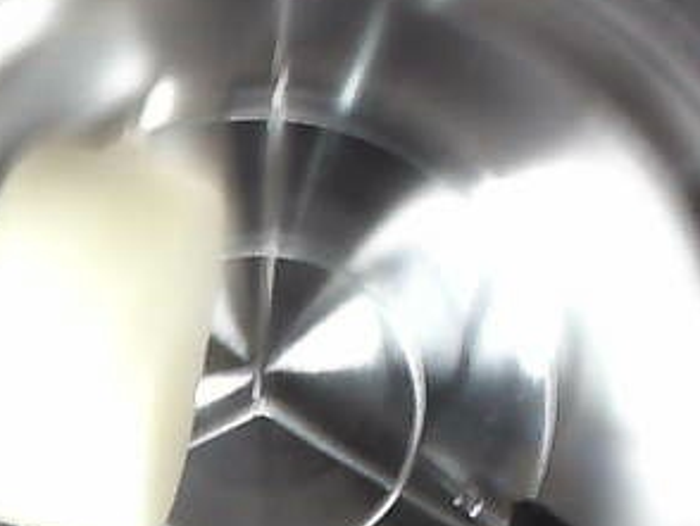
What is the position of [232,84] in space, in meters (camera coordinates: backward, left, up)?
(-0.160, 0.018, 0.027)

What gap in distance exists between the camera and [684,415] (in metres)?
0.17

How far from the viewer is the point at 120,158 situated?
162 mm

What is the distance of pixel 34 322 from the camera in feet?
0.49

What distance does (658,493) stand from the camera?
0.17m

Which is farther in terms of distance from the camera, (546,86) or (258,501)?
(258,501)

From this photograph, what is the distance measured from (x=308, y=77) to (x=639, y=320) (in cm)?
6.1

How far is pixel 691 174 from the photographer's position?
5.65 inches

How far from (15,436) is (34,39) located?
0.06 metres

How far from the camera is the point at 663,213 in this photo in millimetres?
152

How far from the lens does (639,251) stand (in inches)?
6.28

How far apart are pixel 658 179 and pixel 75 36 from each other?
0.262ft

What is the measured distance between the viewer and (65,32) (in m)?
0.14

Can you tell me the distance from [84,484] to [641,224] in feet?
0.30

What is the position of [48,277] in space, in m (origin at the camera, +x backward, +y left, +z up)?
(-0.150, 0.043, -0.002)

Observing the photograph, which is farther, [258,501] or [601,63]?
[258,501]

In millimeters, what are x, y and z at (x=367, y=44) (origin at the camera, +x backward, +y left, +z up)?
(-151, -2, 30)

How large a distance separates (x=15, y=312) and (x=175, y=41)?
45mm

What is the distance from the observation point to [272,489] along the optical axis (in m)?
0.23
